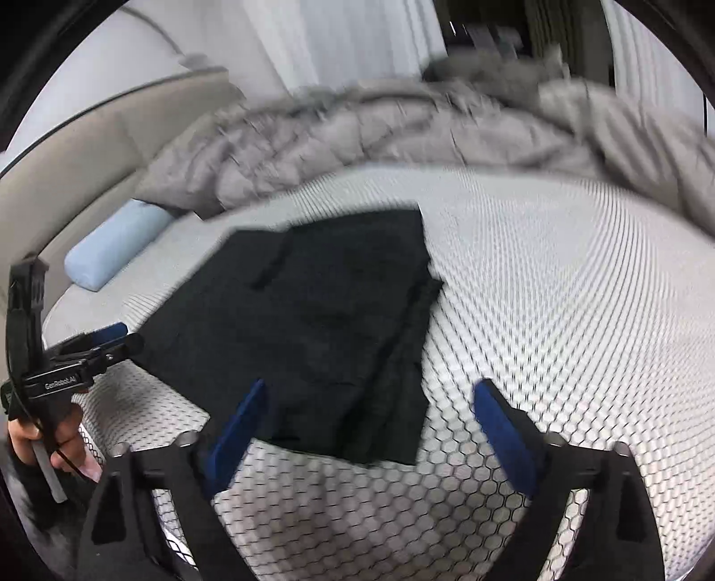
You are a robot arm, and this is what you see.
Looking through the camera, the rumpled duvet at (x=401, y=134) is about 56.5 cm away.
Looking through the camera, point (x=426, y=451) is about 15.6 cm away.
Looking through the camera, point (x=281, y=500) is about 14.3 cm away.
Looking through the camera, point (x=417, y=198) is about 41.3 cm away.
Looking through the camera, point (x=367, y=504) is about 13.6 cm away.
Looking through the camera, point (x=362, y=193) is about 48.3 cm away.
